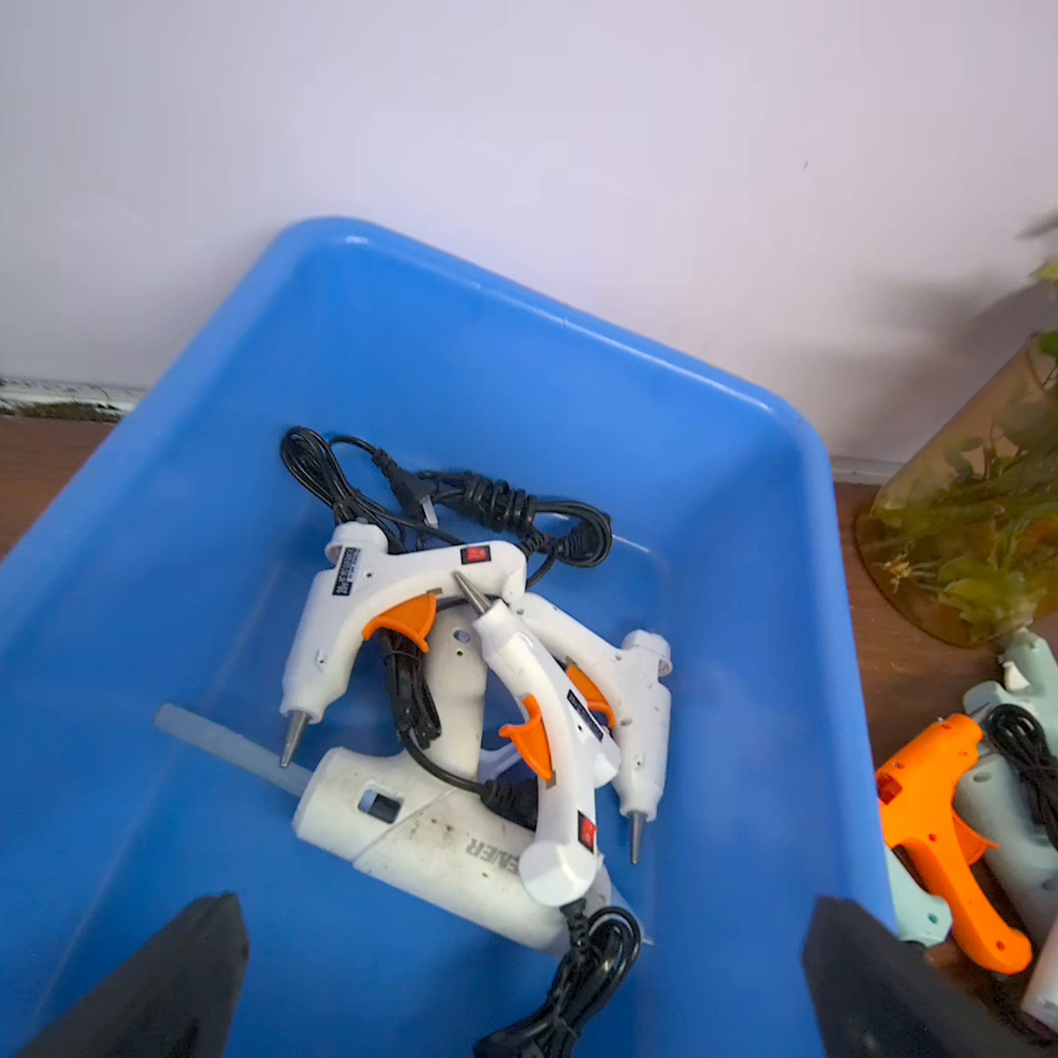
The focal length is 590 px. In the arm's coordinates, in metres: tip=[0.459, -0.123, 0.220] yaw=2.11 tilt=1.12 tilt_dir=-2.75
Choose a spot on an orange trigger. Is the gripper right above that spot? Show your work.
Orange trigger: pixel (409, 619)
Going straight down, the gripper lands at: (378, 987)
Error right in the image ≈ -0.009 m (measured in the arm's xy plane; from this camera angle, the point appears right of the landing spot)
Error up in the image ≈ 0.136 m
Image right, in the arm's axes = (cos(yaw), sin(yaw)) = (cos(2.11), sin(2.11)) = (-0.513, 0.858)
Image up, in the arm's axes = (-sin(yaw), cos(yaw)) = (-0.858, -0.513)
Move = error right × image right + error up × image up = -0.009 × (-0.513, 0.858) + 0.136 × (-0.858, -0.513) = (-0.112, -0.077) m
Goal = tip + move = (0.459, -0.123) + (-0.112, -0.077) = (0.347, -0.200) m
Distance to move = √((-0.112)² + (-0.077)²) = 0.136 m
Lined up (within 0.02 m)? 0.136 ≥ 0.02, so no
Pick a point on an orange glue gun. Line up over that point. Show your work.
Orange glue gun: pixel (920, 773)
Going straight down, the gripper lands at: (378, 987)
Error right in the image ≈ 0.305 m
Error up in the image ≈ 0.103 m
Image right, in the arm's axes = (cos(yaw), sin(yaw)) = (cos(2.11), sin(2.11)) = (-0.513, 0.858)
Image up, in the arm's axes = (-sin(yaw), cos(yaw)) = (-0.858, -0.513)
Move = error right × image right + error up × image up = 0.305 × (-0.513, 0.858) + 0.103 × (-0.858, -0.513) = (-0.245, 0.209) m
Goal = tip + move = (0.459, -0.123) + (-0.245, 0.209) = (0.214, 0.086) m
Distance to move = √((-0.245)² + 0.209²) = 0.322 m
Lined up already (within 0.02 m)? 0.322 ≥ 0.02, so no
